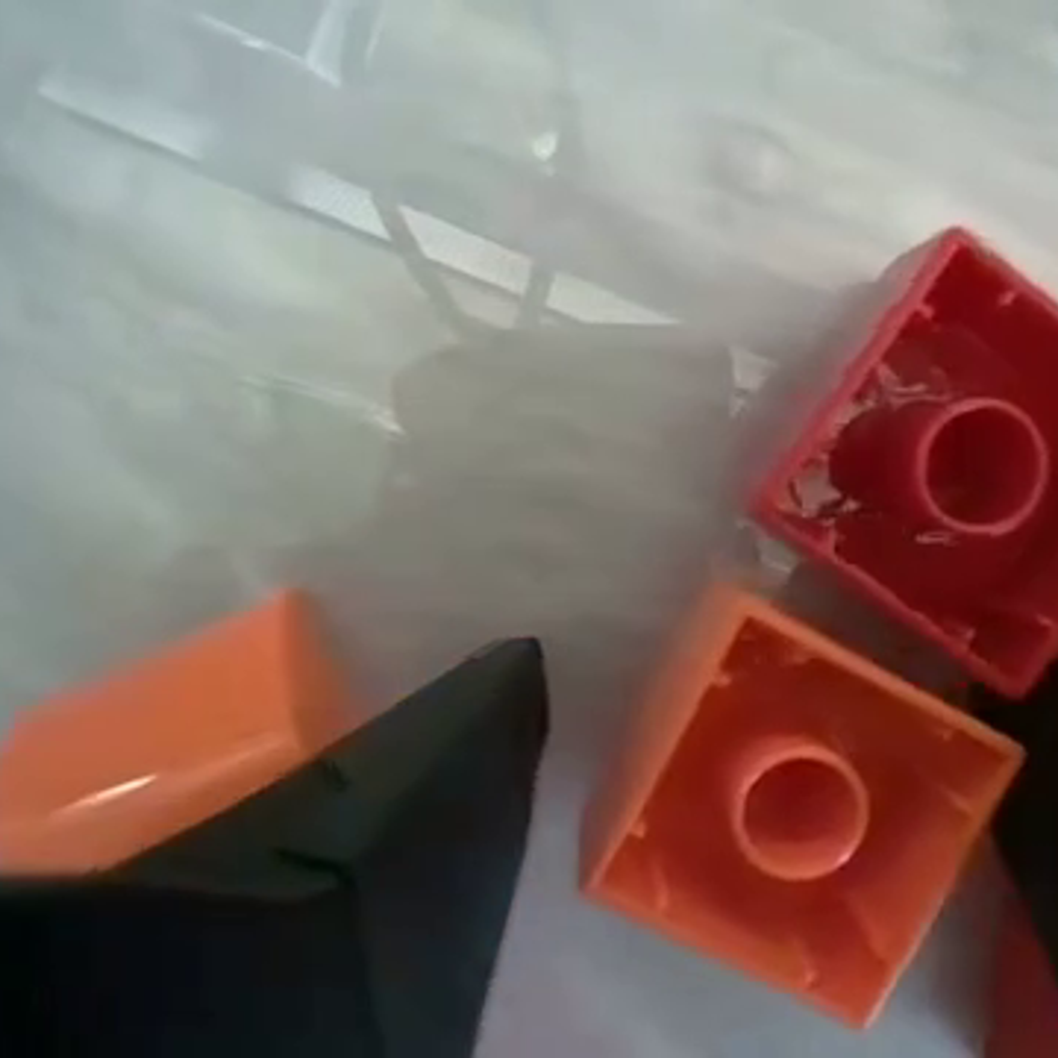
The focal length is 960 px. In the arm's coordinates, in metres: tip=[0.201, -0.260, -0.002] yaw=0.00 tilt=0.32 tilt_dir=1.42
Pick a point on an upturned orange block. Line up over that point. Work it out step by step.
Upturned orange block: at (800, 800)
Where the gripper would land: (754, 690)
Offset right in the picture ~ 0.001 m
Offset up in the picture ~ -0.005 m
Picture right, in the arm's axes = (cos(yaw), sin(yaw)) = (cos(0.00), sin(0.00)) = (1.000, 0.000)
Picture up, in the arm's axes = (-sin(yaw), cos(yaw)) = (0.000, 1.000)
Move = offset right * picture right + offset up * picture up = 0.001 * (1.000, 0.000) + (-0.005) * (0.000, 1.000) = (0.001, -0.005) m
Goal = tip + move = (0.201, -0.260) + (0.001, -0.005) = (0.202, -0.265) m
Length of the move = sqrt(0.001**2 + (-0.005)**2) = 0.005 m
Lined up before moving (within 0.02 m)? 0.005 < 0.02, so yes
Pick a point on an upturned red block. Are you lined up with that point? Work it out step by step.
Upturned red block: at (983, 454)
Where the gripper would land: (754, 690)
Offset right in the picture ~ 0.019 m
Offset up in the picture ~ 0.027 m
Picture right, in the arm's axes = (cos(yaw), sin(yaw)) = (cos(0.00), sin(0.00)) = (1.000, 0.000)
Picture up, in the arm's axes = (-sin(yaw), cos(yaw)) = (0.000, 1.000)
Move = offset right * picture right + offset up * picture up = 0.019 * (1.000, 0.000) + 0.027 * (0.000, 1.000) = (0.019, 0.027) m
Goal = tip + move = (0.201, -0.260) + (0.019, 0.027) = (0.220, -0.233) m
Length of the move = sqrt(0.019**2 + 0.027**2) = 0.033 m
Lined up (within 0.02 m)? 0.033 >= 0.02, so no
